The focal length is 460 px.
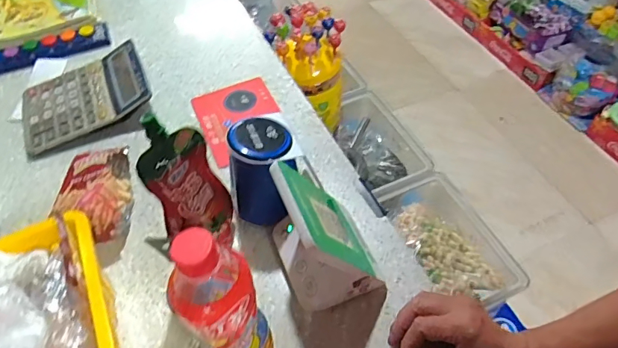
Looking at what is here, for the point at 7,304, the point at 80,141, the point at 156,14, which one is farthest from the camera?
the point at 156,14

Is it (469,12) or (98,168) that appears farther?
(469,12)

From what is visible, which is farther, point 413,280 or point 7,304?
point 413,280

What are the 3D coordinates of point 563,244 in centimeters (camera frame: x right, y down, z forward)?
(92.0, 25.4, 165.6)

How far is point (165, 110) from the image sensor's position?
729 mm

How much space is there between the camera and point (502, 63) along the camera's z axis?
2272 millimetres

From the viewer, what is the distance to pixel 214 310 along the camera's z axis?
32.7cm

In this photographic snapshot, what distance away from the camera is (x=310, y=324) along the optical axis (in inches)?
19.49

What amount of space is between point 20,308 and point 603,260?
1.80 meters

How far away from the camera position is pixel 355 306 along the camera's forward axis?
50.4 cm

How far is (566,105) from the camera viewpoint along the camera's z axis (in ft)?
6.53

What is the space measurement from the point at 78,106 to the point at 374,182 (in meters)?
0.66

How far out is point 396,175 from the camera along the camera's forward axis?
1.09 meters

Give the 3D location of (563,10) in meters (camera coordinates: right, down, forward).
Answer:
(1.180, -0.761, 2.131)

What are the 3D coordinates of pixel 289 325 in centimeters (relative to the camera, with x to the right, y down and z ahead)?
(-2.1, 16.3, 49.5)

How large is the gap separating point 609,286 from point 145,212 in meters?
1.63

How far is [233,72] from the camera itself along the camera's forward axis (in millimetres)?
771

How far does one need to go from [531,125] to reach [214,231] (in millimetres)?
1827

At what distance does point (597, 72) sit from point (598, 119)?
193 mm

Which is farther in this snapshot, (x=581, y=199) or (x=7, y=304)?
(x=581, y=199)

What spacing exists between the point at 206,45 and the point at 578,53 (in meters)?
1.83

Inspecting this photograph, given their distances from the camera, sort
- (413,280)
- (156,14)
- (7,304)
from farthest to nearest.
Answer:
(156,14) → (413,280) → (7,304)

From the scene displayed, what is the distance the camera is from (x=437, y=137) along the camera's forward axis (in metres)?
1.99
